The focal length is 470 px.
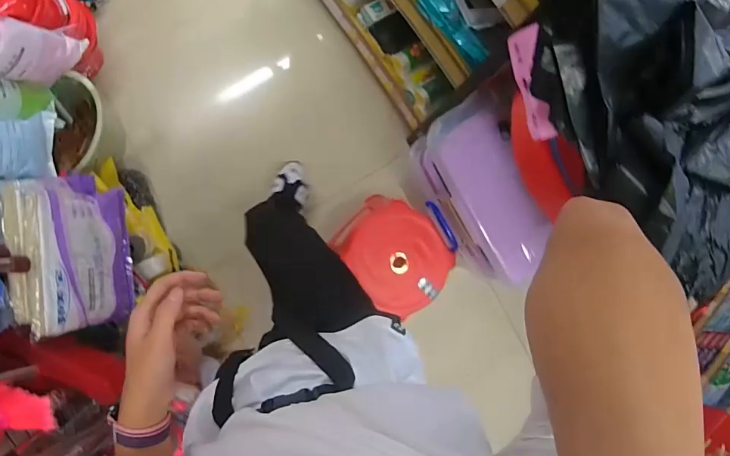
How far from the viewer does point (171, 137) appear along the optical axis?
4.778 feet

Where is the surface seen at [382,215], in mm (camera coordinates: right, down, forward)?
(43, -31, 1178)

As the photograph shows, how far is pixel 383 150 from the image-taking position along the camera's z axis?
1.63m

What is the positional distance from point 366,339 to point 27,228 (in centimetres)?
68.0

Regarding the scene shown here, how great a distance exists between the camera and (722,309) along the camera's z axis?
5.226ft

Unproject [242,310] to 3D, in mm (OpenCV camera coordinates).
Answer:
(-393, 274, 1459)

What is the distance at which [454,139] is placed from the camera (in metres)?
1.03

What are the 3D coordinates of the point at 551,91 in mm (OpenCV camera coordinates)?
(238, -163, 532)

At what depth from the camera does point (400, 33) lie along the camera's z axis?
4.299 feet

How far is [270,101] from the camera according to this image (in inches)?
61.78

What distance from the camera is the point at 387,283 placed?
1213 mm

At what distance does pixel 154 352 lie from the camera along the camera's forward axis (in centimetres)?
36.6

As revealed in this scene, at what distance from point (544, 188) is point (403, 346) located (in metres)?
0.40

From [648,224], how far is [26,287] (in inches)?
41.16

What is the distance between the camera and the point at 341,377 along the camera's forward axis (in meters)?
0.52
